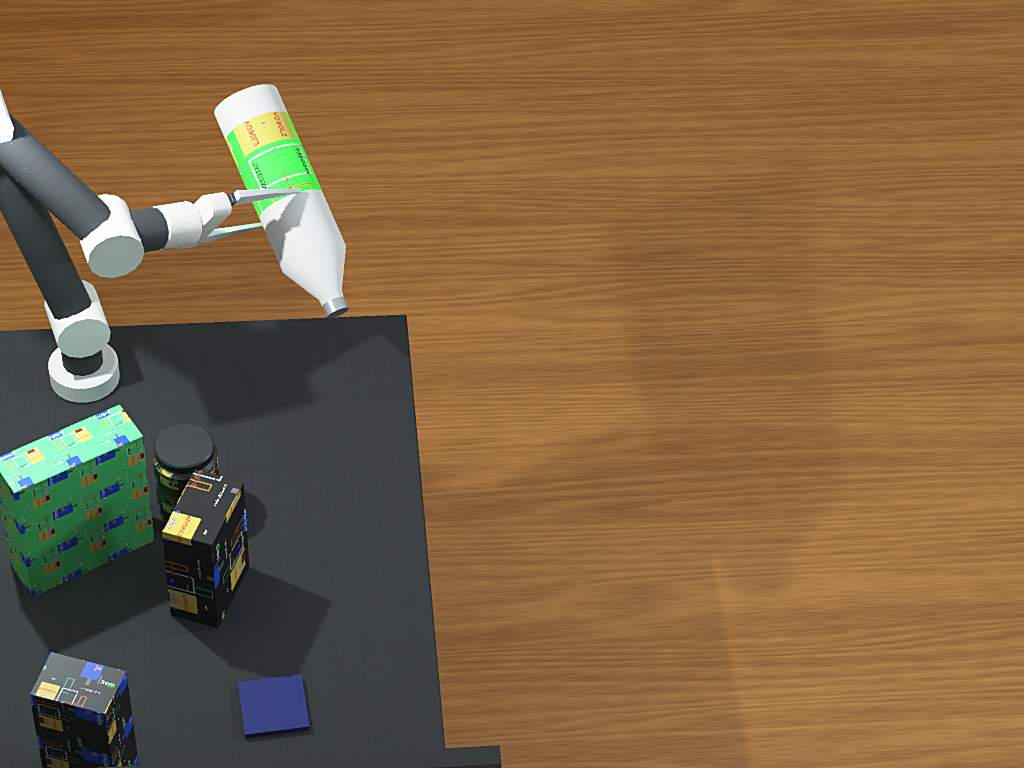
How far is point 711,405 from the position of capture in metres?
4.109

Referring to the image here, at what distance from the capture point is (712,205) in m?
4.443

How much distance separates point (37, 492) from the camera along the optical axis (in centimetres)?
288.6

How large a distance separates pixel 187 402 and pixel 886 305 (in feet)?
4.976

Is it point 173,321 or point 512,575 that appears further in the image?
point 173,321

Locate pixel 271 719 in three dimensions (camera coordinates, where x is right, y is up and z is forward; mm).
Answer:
(-283, -395, 2889)

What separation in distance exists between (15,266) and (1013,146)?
1.845 m

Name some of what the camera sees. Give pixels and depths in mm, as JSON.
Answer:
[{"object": "tile", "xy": [273, 706], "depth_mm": 2902}, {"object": "box", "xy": [75, 500], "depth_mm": 2936}]

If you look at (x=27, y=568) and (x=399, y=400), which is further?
(x=399, y=400)

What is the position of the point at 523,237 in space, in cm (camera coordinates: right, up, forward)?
(2.0, 26.1, 436.8)

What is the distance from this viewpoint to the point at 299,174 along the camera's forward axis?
10.309ft

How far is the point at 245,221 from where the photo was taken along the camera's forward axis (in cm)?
436.9

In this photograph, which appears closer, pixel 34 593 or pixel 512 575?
pixel 34 593

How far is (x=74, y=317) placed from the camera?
312.7 centimetres

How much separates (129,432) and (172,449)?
0.329 ft

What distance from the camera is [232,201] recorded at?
3040 mm

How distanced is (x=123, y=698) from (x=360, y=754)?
609 millimetres

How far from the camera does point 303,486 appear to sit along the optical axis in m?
3.146
